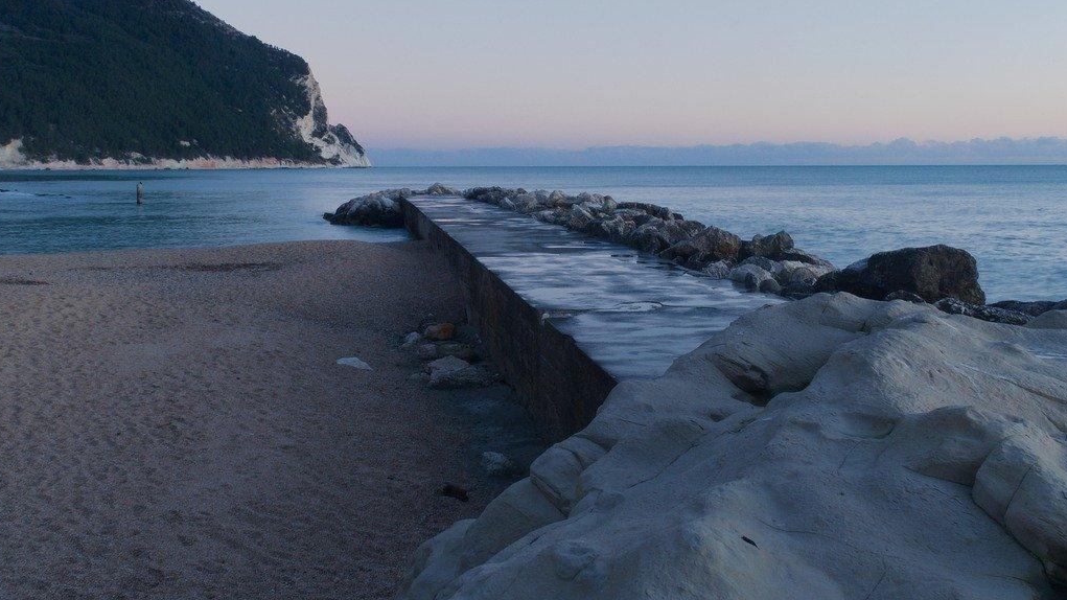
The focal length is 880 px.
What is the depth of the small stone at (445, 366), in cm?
697.3
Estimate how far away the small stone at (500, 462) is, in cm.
496.9
